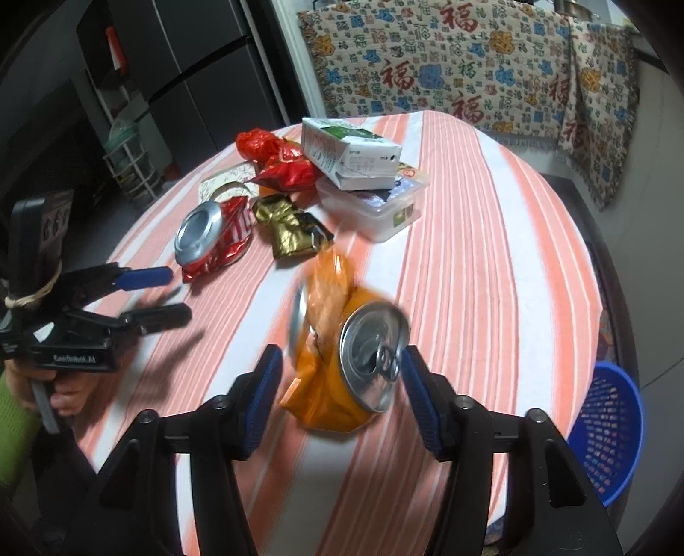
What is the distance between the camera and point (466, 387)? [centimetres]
11.5 cm
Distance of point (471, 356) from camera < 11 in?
Yes
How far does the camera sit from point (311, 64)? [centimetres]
69.3 cm
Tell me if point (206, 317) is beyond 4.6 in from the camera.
Yes
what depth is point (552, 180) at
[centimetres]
74.0 cm
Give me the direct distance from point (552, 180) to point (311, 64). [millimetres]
1038 mm
